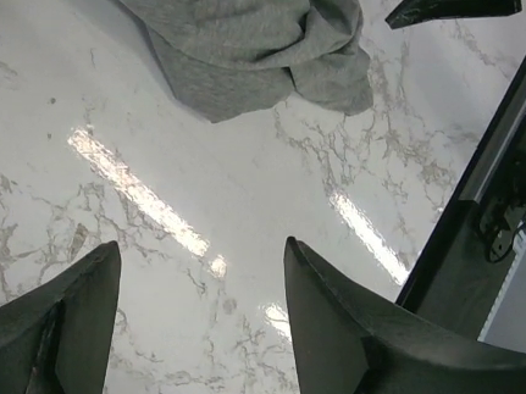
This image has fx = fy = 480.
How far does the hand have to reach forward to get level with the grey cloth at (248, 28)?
Around 20.1 cm.

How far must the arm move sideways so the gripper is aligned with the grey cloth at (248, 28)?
Right 3.1 cm.

